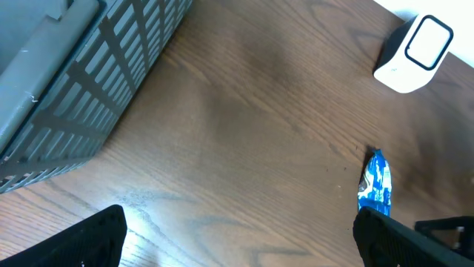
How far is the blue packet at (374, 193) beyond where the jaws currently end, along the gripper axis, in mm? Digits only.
275
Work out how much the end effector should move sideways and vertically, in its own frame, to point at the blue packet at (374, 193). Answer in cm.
24.9 right, 22.0 down
